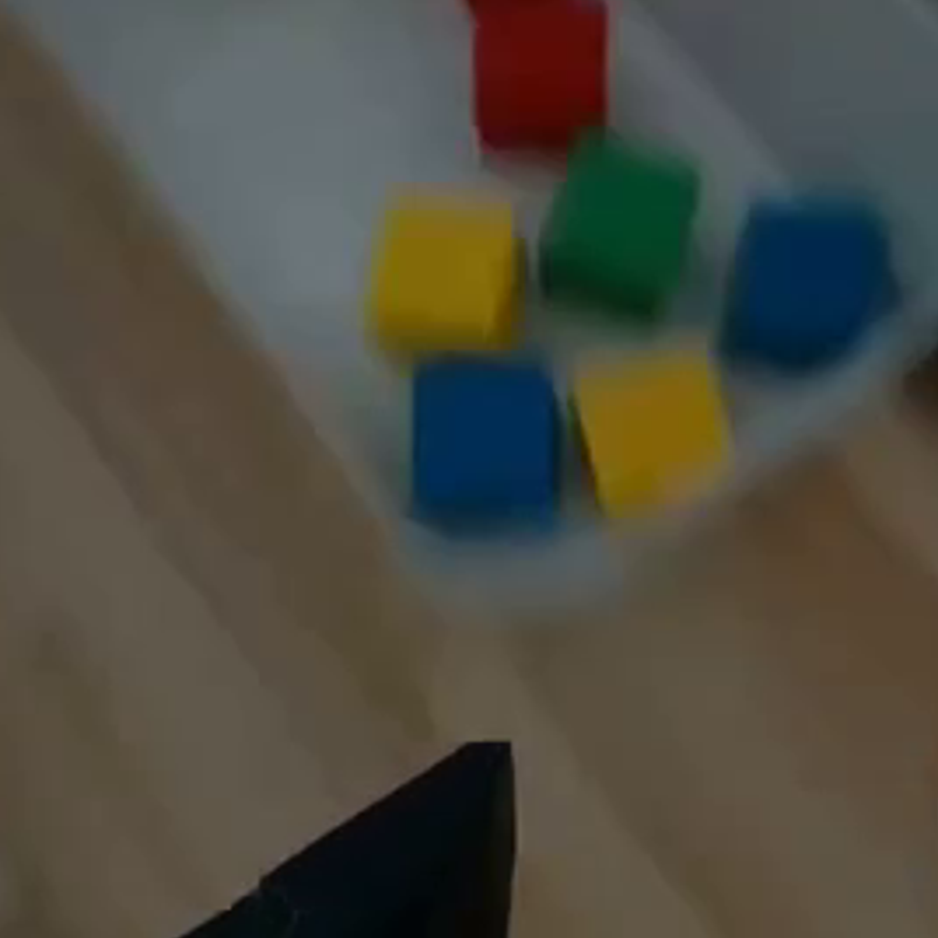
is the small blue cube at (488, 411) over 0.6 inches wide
yes
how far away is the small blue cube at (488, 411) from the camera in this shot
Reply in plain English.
As far as I can tell, the small blue cube at (488, 411) is 9.2 inches from the camera.
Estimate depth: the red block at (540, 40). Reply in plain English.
From the lens, the red block at (540, 40) is about 10.0 inches away.
